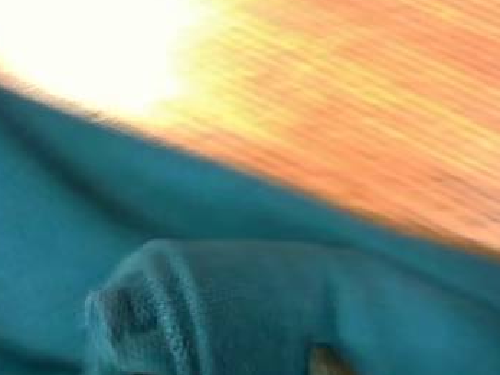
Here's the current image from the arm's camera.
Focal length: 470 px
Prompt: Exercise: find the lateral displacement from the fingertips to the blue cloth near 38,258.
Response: Left: 57 millimetres.

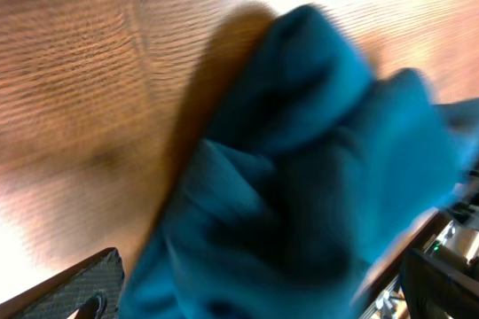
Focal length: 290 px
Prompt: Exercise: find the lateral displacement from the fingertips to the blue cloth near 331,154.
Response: Right: 29 millimetres.

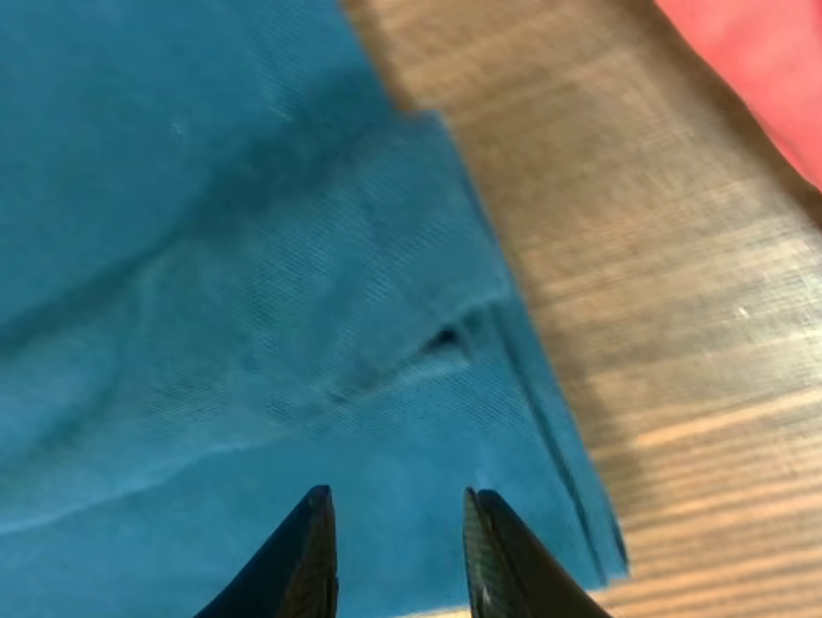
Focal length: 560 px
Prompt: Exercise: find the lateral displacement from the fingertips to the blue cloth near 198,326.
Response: Left: 53 millimetres.

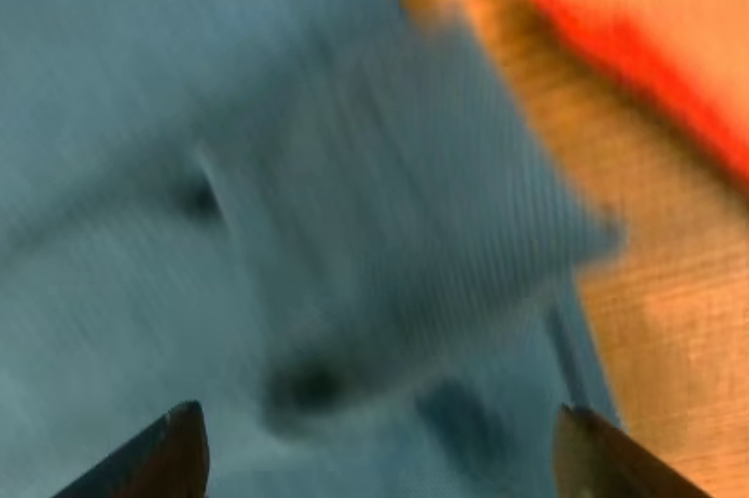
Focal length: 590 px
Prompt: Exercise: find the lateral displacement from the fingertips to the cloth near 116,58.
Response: Left: 62 millimetres.

